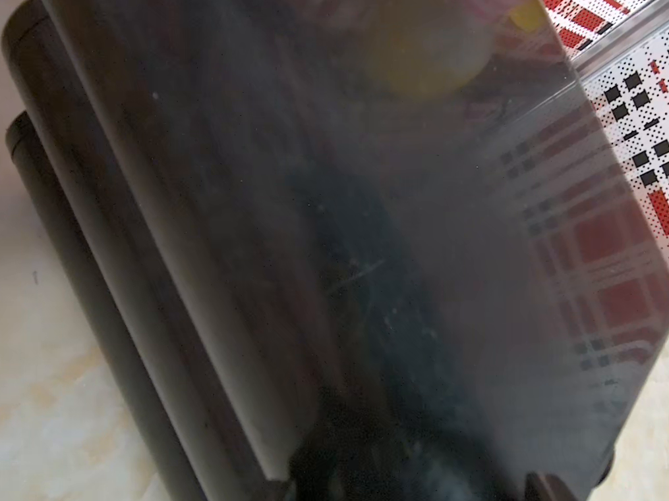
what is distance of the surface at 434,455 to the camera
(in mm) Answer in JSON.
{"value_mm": 82}
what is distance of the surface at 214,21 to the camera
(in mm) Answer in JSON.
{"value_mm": 106}
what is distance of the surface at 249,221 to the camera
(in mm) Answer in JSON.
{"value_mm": 96}
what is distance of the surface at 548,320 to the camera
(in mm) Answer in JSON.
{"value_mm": 124}
